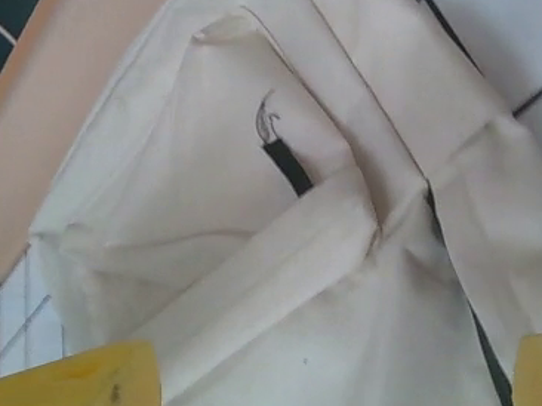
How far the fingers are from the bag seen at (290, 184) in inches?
Roughly 8.0 inches.

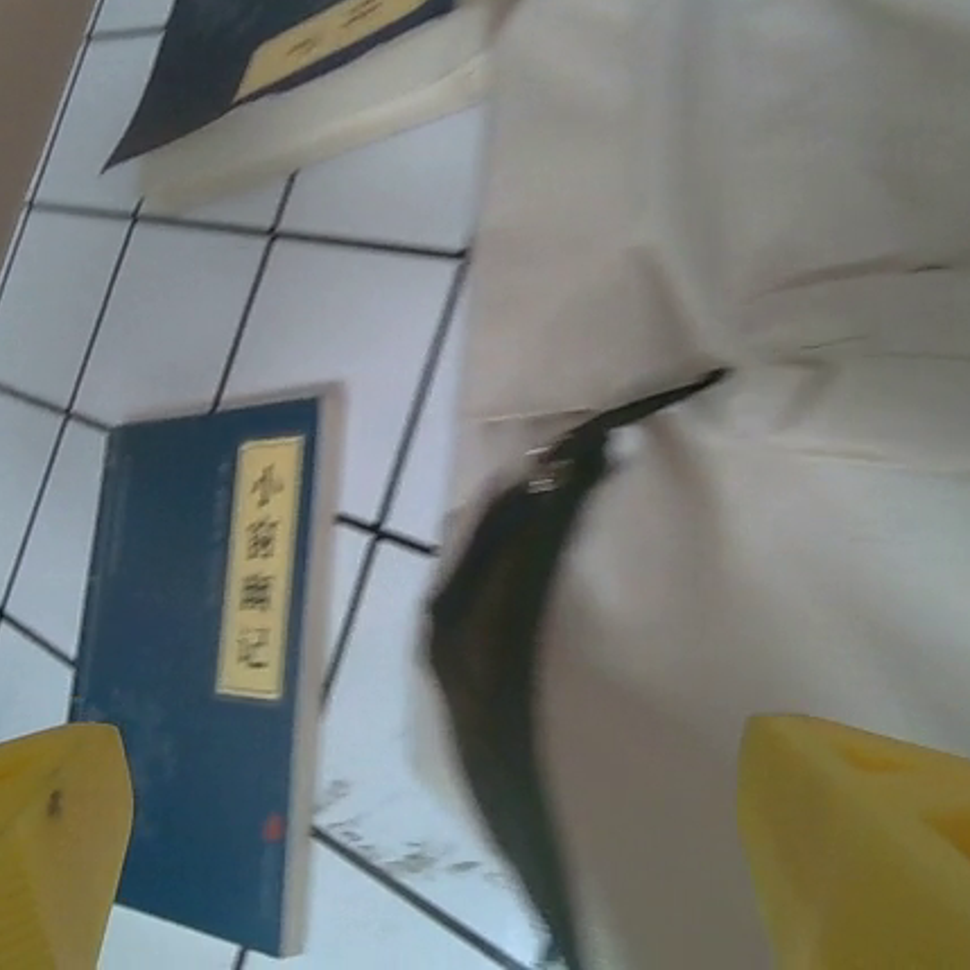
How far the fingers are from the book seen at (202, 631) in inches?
Roughly 9.9 inches.

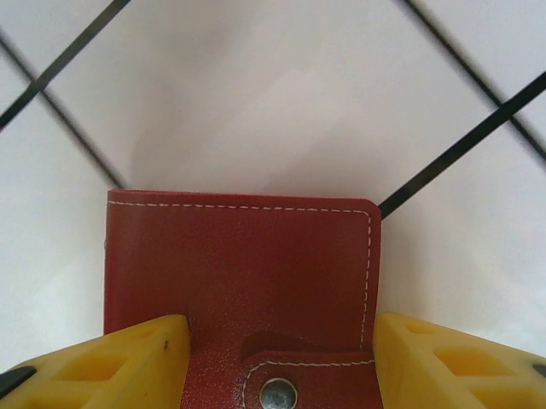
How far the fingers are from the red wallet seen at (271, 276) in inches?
Roughly 0.7 inches.

